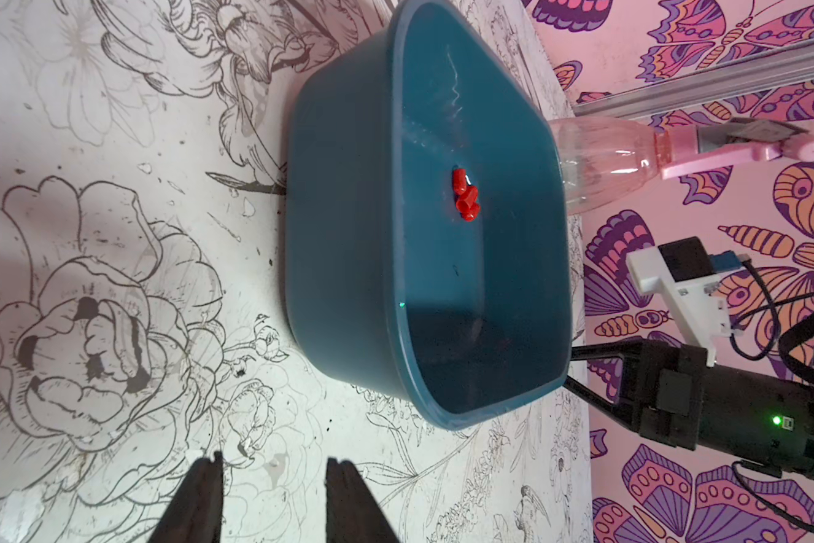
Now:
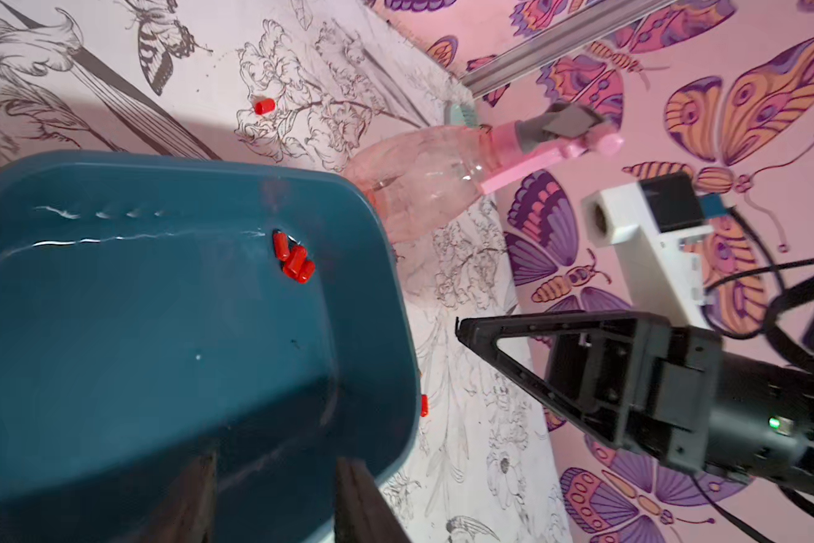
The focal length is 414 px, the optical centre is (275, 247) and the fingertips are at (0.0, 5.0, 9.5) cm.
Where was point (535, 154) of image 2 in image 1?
[715, 154]
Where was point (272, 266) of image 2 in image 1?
[448, 196]
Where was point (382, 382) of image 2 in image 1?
[531, 323]
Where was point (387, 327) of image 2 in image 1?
[543, 277]
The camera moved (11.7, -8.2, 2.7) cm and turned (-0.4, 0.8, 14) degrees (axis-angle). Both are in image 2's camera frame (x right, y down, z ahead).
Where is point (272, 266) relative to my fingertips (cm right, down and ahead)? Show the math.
Same point in image 1: (448, 196)
Lens distortion: small
Corrected for the turn = (448, 196) rotated by (0.4, -0.8, -14) degrees = (424, 154)
Shift in x = 424 - 272 = 152 px
Pixels from centre = 424 - 275 = 149 px
Depth = (focal length * move right - pixels from centre * move ahead) / shift = (414 * 11.7 - 149 * 2.7) / 152 = (4843.8 - 402.3) / 152 = 4441.5 / 152 = 29.2 cm
Right of the camera ~ -0.3 cm
Down from the camera ~ 1.2 cm
From the fingertips = (right, down, depth) - fingertips = (-0.3, 1.2, 29.2) - (0.0, 5.0, 9.5) = (-0.3, -3.8, 19.7) cm
Would closing now pinch that exact spot? no
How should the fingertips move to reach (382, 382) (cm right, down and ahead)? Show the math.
Same point in image 1: (531, 323)
Lens distortion: small
Corrected for the turn = (531, 323) rotated by (0.4, -0.8, -14) degrees = (533, 257)
Shift in x = 533 - 382 = 151 px
Pixels from centre = 533 - 275 = 258 px
Depth = (focal length * move right - pixels from centre * move ahead) / shift = (414 * 11.7 - 258 * 2.7) / 151 = (4843.8 - 696.6) / 151 = 4147.2 / 151 = 27.5 cm
Right of the camera ~ 7.1 cm
Down from the camera ~ 8.4 cm
From the fingertips = (right, down, depth) - fingertips = (7.1, 8.4, 27.5) - (0.0, 5.0, 9.5) = (7.1, 3.4, 18.0) cm
Would closing now pinch that exact spot? no
